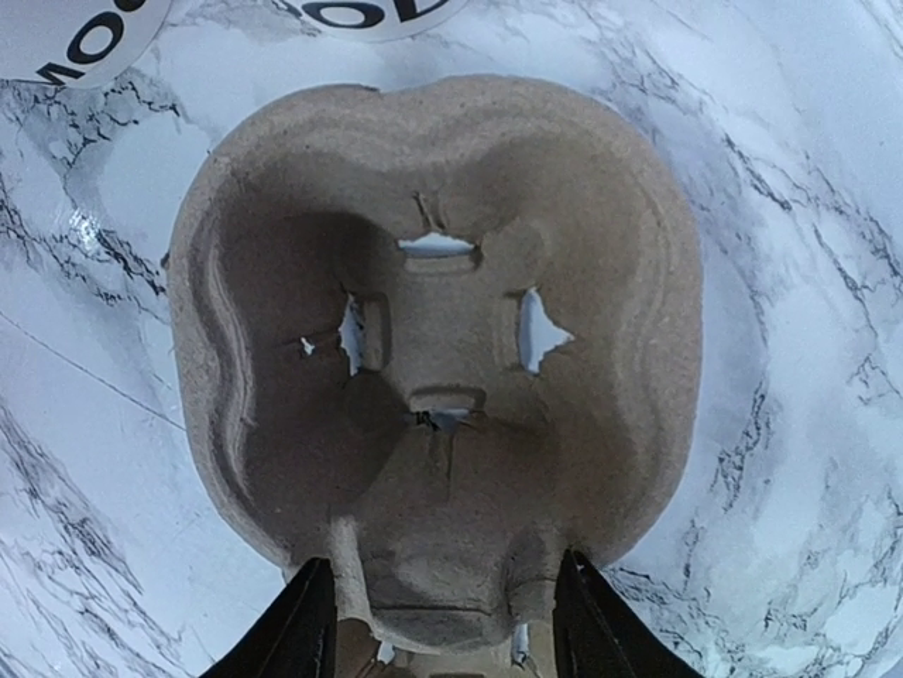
If the brown cardboard cup carrier is nudged a bit to the right in the camera view, does the horizontal gap between it and the lidless white cup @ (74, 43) shrink?
A. yes B. no
Answer: B.
After the wrist spins the camera 360 degrees about its viewing axis, where does the lidless white cup appear, left or right?
A. right B. left
Answer: B.
